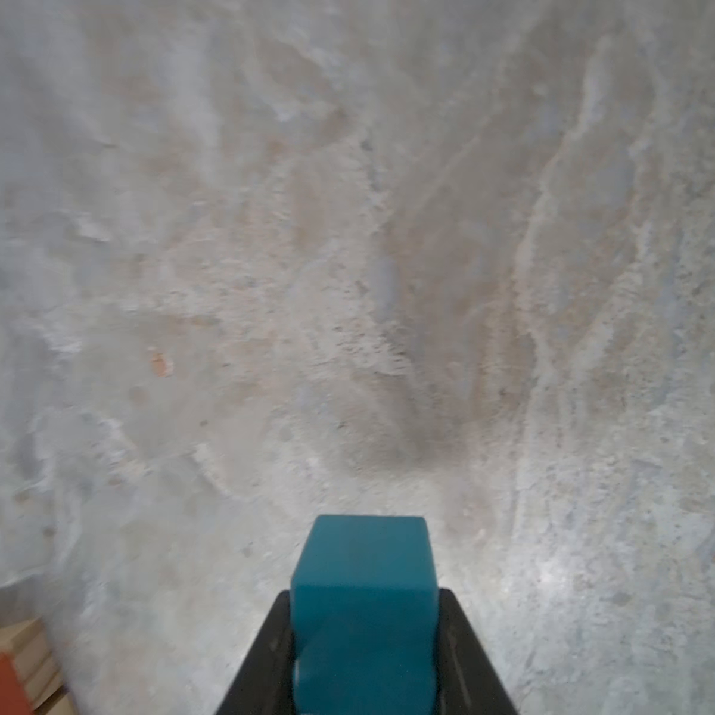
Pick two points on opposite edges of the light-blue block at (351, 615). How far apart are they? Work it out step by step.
Actual span ≈ 2.8 cm
Opposite edges: (291, 615), (437, 615)
Apparent span = 437 - 291 = 146 px
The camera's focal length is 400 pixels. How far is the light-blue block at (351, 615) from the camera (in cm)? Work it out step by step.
Distance = focal length · actual span / apparent span = 400 · 2.8 / 146 = 7.7 cm
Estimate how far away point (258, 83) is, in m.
0.133
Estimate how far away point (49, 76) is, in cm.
14.3
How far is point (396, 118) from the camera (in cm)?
12.8
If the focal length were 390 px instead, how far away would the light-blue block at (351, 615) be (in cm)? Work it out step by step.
Distance = focal length · actual span / apparent span = 390 · 2.8 / 146 = 7.5 cm
